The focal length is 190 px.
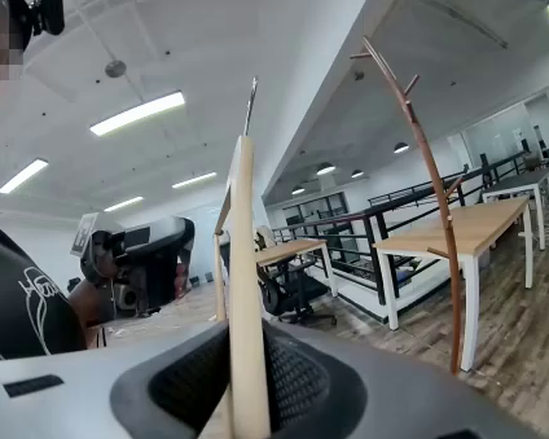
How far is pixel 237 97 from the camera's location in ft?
10.52

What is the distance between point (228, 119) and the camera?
3.79 m

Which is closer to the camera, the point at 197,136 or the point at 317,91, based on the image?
the point at 317,91

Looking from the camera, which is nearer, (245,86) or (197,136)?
(245,86)

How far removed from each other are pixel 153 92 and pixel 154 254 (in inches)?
130.98

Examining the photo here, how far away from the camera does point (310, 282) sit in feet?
6.08

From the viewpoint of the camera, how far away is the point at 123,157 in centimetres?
342.9

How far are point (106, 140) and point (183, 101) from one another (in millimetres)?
2191

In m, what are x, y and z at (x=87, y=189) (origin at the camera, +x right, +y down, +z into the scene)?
(-4.785, -0.806, 3.677)

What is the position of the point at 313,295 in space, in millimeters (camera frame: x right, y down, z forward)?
(358, 669, 1666)

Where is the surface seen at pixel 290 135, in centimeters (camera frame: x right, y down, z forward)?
(24.1, -115.4, 258.9)

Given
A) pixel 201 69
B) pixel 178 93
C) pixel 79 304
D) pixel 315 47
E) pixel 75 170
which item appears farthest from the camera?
pixel 75 170

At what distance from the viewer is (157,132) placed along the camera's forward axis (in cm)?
324.6

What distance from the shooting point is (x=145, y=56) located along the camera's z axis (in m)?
1.68

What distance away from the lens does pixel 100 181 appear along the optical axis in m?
3.74

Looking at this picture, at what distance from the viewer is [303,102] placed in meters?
1.96

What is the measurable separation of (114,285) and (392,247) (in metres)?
1.52

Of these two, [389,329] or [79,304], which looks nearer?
[79,304]

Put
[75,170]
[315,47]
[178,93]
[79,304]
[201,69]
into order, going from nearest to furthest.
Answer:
[79,304], [315,47], [178,93], [201,69], [75,170]

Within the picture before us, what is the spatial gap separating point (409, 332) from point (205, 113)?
4.25 meters

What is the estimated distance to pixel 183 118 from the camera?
3197 mm

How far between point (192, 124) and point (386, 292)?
4.09m

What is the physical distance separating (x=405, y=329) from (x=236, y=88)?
390.3 centimetres
